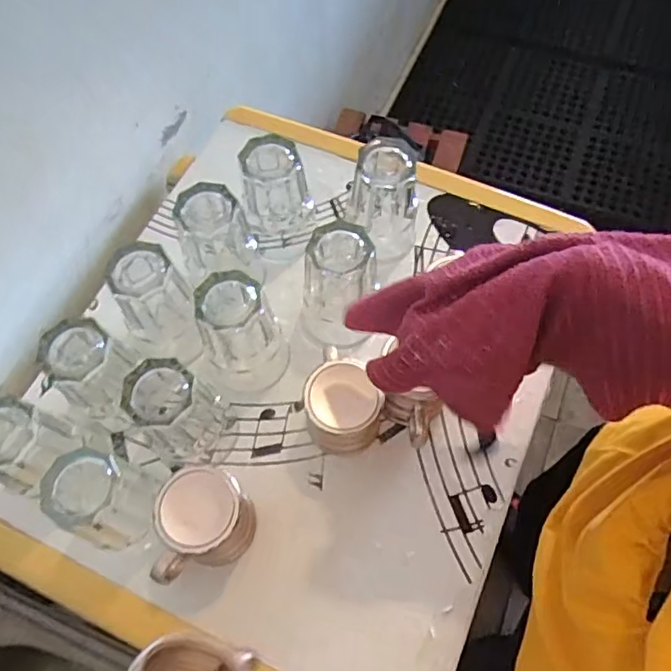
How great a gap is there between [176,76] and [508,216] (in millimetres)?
1370

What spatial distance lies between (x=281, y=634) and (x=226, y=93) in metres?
1.590

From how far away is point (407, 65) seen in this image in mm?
1842

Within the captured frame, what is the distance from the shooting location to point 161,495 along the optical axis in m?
0.482

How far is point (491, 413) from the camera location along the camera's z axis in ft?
1.410

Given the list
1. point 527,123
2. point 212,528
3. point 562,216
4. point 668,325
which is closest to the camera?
point 668,325

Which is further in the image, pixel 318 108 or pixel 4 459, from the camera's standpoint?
pixel 318 108

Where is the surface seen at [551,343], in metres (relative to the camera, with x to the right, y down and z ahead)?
(0.139, 0.005, 0.368)

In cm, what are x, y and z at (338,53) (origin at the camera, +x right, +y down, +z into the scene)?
(0.9, -78.4, 159.4)

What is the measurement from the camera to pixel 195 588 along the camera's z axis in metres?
0.536

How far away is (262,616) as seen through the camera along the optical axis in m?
0.527

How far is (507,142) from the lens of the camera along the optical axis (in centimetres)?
185.9

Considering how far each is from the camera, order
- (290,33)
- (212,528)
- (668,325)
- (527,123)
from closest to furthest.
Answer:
1. (668,325)
2. (212,528)
3. (290,33)
4. (527,123)

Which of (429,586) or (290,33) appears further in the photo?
(290,33)

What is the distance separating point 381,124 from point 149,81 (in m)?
0.860

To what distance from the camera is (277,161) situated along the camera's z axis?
63.3cm

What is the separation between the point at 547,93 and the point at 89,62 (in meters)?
1.427

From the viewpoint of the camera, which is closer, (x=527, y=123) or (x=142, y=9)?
(x=142, y=9)

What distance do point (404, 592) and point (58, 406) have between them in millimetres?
376

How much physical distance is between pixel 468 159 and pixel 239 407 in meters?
1.460

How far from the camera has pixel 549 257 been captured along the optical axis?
0.336 metres

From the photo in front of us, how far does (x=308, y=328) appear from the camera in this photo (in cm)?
64.2

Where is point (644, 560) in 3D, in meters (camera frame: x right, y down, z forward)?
(0.191, 0.139, 0.354)
